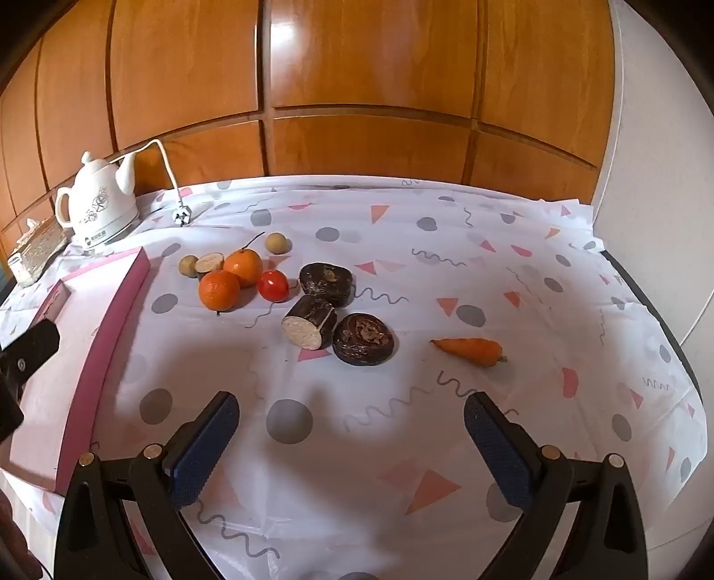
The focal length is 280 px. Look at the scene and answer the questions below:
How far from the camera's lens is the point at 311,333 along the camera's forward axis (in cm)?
19.4

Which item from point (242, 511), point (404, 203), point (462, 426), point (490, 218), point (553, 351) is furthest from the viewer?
point (404, 203)

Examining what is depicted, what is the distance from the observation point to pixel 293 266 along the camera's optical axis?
29.2cm

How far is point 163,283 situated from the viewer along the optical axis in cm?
25.7

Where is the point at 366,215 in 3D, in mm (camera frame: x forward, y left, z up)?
(356, -22, 129)

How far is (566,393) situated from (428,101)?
48.1 centimetres

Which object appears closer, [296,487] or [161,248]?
[296,487]

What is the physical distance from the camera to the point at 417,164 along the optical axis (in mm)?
450

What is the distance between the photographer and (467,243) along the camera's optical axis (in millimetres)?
342

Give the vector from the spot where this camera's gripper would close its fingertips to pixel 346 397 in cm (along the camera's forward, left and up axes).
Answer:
(4.9, 0.3, -2.1)

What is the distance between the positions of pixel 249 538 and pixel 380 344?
153mm

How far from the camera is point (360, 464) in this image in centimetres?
14.1

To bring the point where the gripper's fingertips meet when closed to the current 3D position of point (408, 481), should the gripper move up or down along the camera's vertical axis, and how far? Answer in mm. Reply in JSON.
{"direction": "down", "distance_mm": 60}

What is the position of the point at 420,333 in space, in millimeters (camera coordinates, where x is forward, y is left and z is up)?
(223, -58, -18)

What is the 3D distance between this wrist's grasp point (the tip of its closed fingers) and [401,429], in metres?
0.058

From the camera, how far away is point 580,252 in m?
0.368

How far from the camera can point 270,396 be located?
0.174m

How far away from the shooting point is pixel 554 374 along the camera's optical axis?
0.187 m

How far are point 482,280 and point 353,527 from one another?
27.2 centimetres

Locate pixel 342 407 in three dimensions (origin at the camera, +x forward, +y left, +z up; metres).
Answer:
(0.172, 0.005, -0.062)

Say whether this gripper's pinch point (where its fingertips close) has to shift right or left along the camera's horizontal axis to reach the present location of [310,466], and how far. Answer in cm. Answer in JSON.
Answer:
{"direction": "left", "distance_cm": 2.4}

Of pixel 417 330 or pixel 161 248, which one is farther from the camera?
pixel 161 248

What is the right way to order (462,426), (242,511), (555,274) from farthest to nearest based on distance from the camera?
(555,274)
(462,426)
(242,511)

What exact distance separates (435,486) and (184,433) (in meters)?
0.133

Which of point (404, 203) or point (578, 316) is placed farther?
point (404, 203)

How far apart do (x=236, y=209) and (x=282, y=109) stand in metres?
0.202

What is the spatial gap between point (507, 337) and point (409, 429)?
132mm
